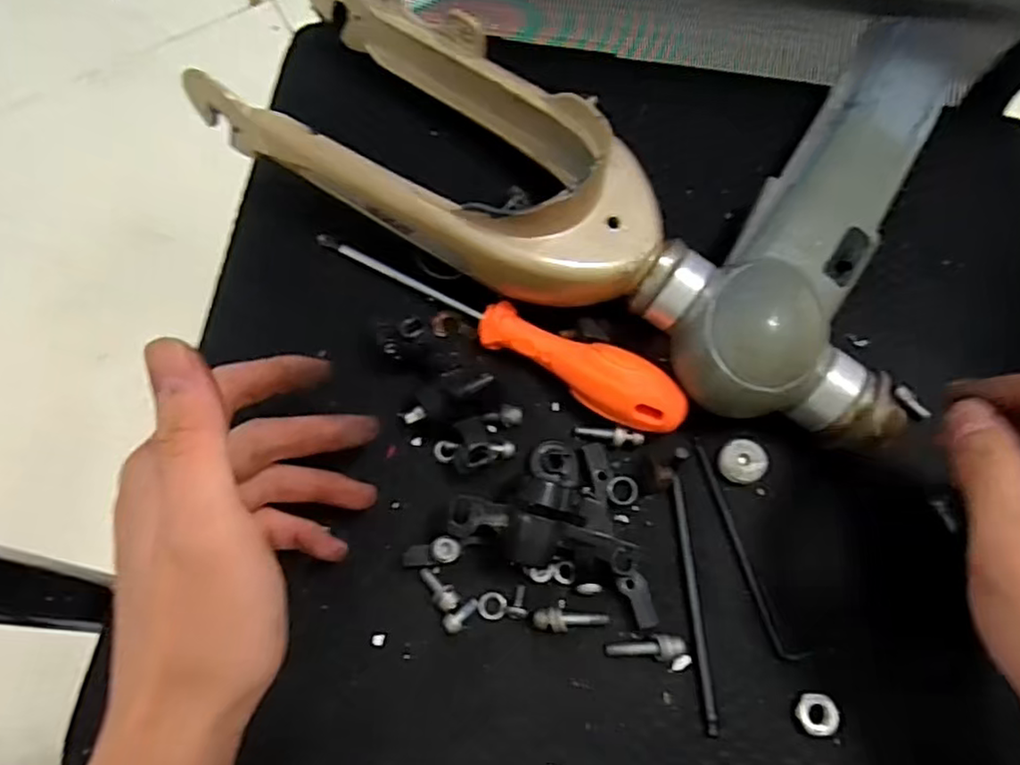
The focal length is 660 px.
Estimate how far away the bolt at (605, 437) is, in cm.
32.4
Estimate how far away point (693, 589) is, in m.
0.302
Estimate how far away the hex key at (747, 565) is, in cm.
31.0
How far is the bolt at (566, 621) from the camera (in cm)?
29.6
